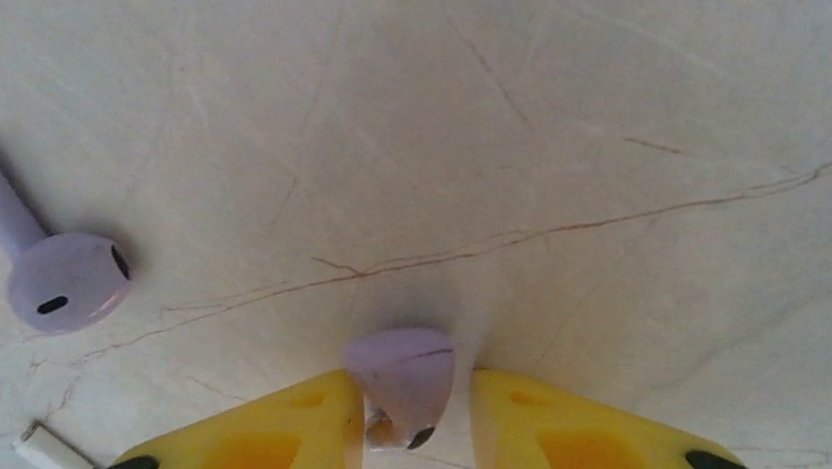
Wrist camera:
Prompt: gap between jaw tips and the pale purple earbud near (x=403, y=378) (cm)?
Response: 1.1 centimeters

